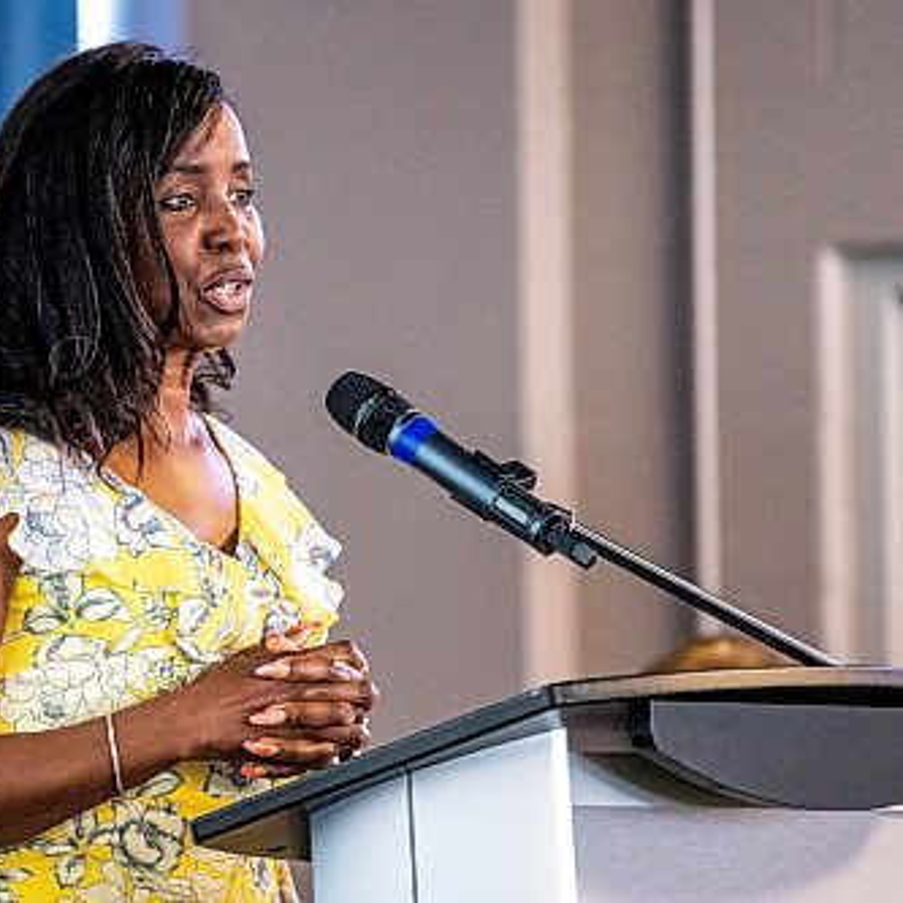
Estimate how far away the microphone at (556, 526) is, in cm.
530.7
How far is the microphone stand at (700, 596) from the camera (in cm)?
529.0
